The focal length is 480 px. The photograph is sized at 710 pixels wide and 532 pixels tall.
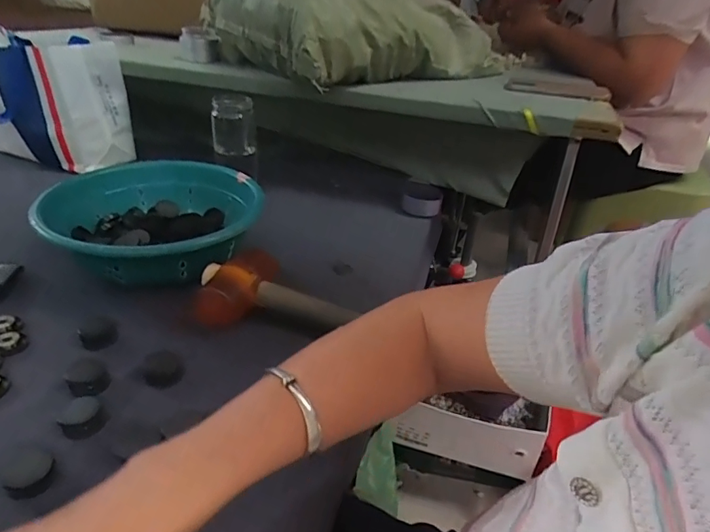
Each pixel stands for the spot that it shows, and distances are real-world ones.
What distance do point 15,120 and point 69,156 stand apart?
0.104 m

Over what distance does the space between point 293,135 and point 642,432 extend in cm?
87.9

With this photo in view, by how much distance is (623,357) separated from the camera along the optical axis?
221 mm

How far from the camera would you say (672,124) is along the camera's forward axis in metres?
1.171

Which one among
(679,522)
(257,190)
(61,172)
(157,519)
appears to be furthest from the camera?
(61,172)

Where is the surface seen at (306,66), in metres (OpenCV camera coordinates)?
(-0.067, -0.278, 0.676)

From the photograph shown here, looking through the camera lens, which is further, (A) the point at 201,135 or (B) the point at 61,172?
(A) the point at 201,135

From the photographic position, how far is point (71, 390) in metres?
0.438

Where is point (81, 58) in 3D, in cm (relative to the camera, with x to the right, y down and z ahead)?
(-47.7, -36.1, 84.4)

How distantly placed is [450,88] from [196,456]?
33.57 inches

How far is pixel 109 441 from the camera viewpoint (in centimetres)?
39.1

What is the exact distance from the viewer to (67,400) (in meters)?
0.427

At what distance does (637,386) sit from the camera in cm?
21.6

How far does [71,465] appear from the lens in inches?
14.72

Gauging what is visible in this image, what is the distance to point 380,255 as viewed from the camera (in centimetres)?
95.0

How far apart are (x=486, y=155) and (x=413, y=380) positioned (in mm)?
609

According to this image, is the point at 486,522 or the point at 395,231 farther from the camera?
the point at 395,231

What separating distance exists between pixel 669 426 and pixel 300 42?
642mm

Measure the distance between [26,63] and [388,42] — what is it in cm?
58.9

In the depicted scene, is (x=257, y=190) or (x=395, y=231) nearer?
(x=257, y=190)

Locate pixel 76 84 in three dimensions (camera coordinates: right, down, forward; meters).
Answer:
(-0.485, -0.316, 0.842)

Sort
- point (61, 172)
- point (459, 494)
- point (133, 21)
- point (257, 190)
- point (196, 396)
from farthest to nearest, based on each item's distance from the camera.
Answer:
point (133, 21) → point (459, 494) → point (61, 172) → point (257, 190) → point (196, 396)

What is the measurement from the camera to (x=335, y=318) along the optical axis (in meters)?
0.530
